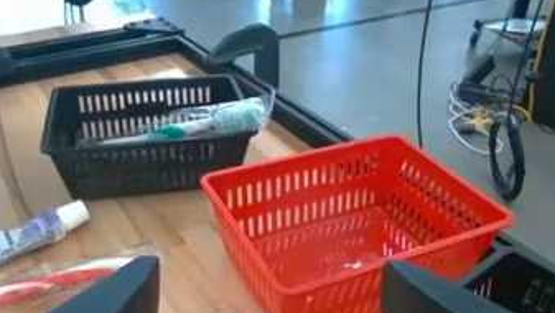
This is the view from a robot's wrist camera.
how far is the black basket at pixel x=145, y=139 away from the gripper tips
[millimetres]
roughly 315 millimetres
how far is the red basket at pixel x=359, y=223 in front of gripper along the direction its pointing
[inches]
10 inches more.
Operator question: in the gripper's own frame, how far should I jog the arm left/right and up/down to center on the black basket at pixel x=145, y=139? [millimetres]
The gripper should go 77 millimetres to the left and 56 millimetres down.
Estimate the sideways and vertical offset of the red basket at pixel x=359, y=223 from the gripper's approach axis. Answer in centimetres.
The alignment correction needed for the red basket at pixel x=359, y=223 in the tool frame is 8 centimetres to the right and 10 centimetres down.
